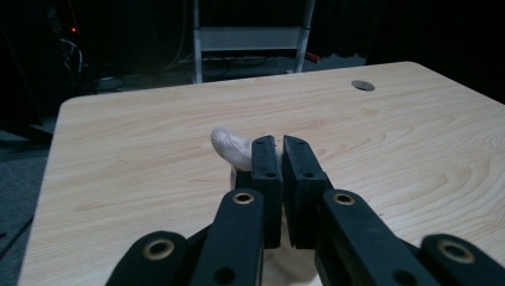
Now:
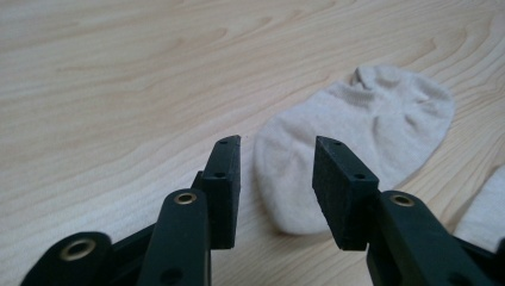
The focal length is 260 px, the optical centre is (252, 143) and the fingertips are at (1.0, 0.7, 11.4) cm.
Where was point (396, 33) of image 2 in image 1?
[416, 168]
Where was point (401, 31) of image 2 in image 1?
[421, 166]
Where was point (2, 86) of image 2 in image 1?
[162, 190]
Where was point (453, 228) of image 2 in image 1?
out of view
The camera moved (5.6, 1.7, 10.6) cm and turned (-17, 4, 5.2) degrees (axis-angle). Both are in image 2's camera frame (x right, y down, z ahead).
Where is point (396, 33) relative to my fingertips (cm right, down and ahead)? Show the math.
Match in image 1: (416, 168)
Lens distortion: small
Without the rotation = (416, 168) rotated by (17, -4, -5.2) degrees = (393, 77)
Shift in y = 77 - 33 = 44 px
Pixels from centre = 77 - 143 = -66 px
Depth = (focal length * move down - pixels from centre * move ahead) / shift = (260 * 1.7 - (-66) * 10.6) / 44 = (442 - (-699.6)) / 44 = 1141.6 / 44 = 25.9 cm
Right of the camera: about 14.5 cm
Down from the camera: about -11.0 cm
Offset = (right, down, depth) - fingertips = (14.5, -11.0, 25.9) - (1.0, 0.7, 11.4) = (13.5, -11.7, 14.5) cm
Between the fingers? no
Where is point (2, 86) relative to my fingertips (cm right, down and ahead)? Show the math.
Match in image 1: (162, 190)
Lens distortion: small
Without the rotation = (162, 190) rotated by (17, -4, -5.2) degrees = (144, 121)
Shift in x = 144 - 2 = 142 px
Pixels from centre = 144 - 252 = -108 px
Depth = (focal length * move right - pixels from centre * move ahead) / shift = (260 * 5.6 - (-108) * 10.6) / 142 = (1456 - (-1144.8)) / 142 = 2600.8 / 142 = 18.3 cm
Right of the camera: about -17.8 cm
Down from the camera: about -4.0 cm
Offset = (right, down, depth) - fingertips = (-17.8, -4.0, 18.3) - (1.0, 0.7, 11.4) = (-18.8, -4.7, 6.9) cm
Between the fingers? no
